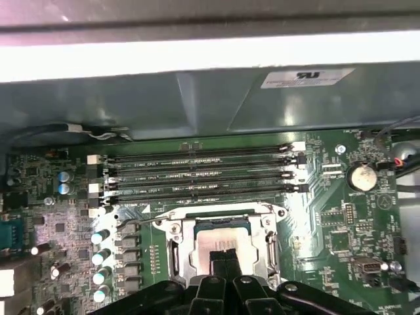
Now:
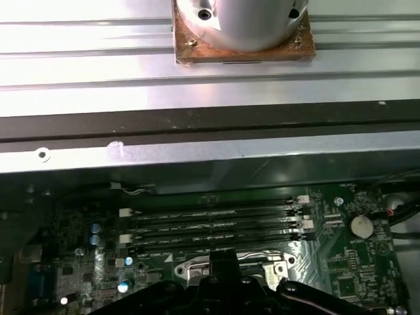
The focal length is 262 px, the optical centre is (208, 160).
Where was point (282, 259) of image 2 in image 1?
[271, 212]
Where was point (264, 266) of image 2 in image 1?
[250, 219]
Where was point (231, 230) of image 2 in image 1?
[216, 179]
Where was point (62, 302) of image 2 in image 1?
[33, 252]
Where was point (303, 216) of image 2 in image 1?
[297, 166]
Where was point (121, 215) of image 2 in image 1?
[89, 162]
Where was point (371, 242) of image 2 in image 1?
[373, 195]
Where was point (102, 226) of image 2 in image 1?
[71, 175]
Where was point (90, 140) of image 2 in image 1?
moved
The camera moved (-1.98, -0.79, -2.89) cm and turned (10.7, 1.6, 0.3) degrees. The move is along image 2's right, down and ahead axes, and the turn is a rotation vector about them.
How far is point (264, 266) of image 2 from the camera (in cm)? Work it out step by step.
Match in image 1: (250, 219)
Lens distortion: small
Corrected for the turn = (250, 219) rotated by (-10.7, -1.6, -0.3) degrees = (245, 273)
Disparity in x = 245 - 264 = -19 px
Pixels from centre = 245 - 208 = 37 px
Depth = (focal length * move right - pixels from centre * move ahead) / disparity = (262 * (-1.98) - 37 * (-2.89)) / (-19) = (-518.76 - (-106.93)) / (-19) = -411.83 / (-19) = 21.7 cm
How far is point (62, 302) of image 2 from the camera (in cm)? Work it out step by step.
Match in image 1: (33, 252)
Lens distortion: small
Corrected for the turn = (33, 252) rotated by (-10.7, -1.6, -0.3) degrees = (6, 315)
Disparity in x = 6 - 62 = -56 px
Pixels from centre = 6 - 208 = -202 px
Depth = (focal length * move right - pixels from centre * move ahead) / disparity = (262 * (-1.98) - (-202) * (-2.89)) / (-56) = (-518.76 - 583.78) / (-56) = -1102.54 / (-56) = 19.7 cm
